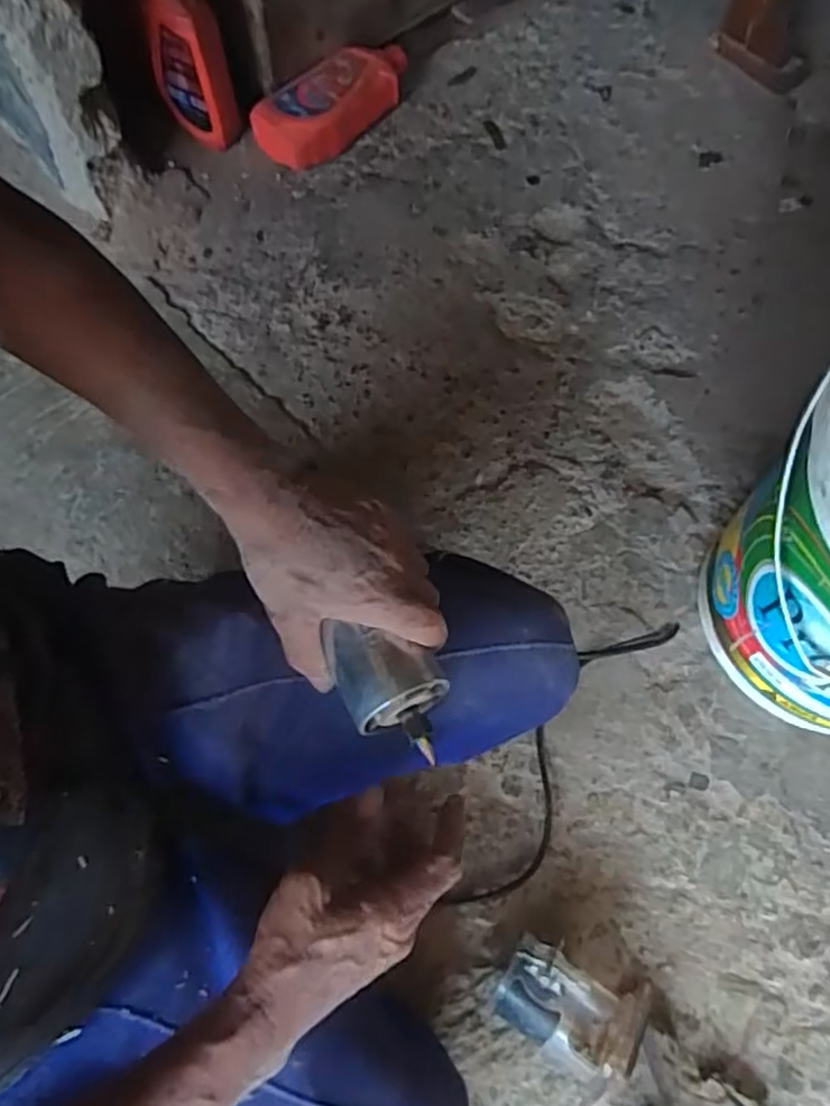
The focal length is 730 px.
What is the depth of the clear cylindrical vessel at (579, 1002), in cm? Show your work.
Endpoints: (497, 982), (642, 1042)
True span ~ 13.5 cm
Apparent span = sqrt((642 - 497)**2 + (1042 - 982)**2) = 157 px
Distance from the camera = focal length * true span / apparent span = 730 * 13.5 / 157 = 62.8 cm
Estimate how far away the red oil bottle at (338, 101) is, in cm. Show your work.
Endpoints: (262, 150), (406, 57)
True span ~ 24.5 cm
Apparent span = sqrt((406 - 262)**2 + (150 - 57)**2) = 171 px
Distance from the camera = focal length * true span / apparent span = 730 * 24.5 / 171 = 104.6 cm
